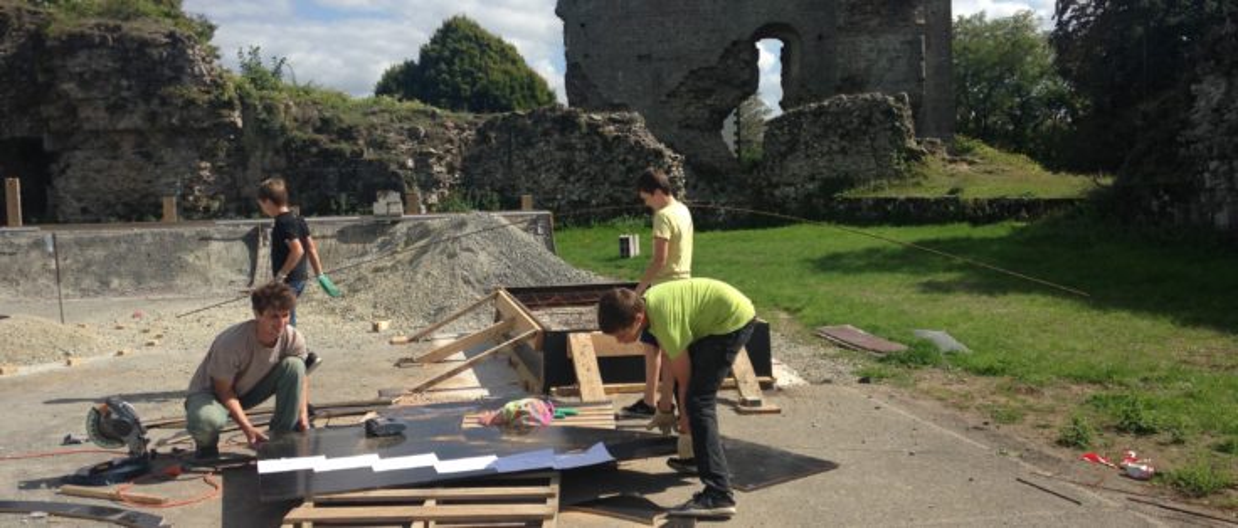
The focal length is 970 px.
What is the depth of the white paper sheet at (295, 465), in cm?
518.8
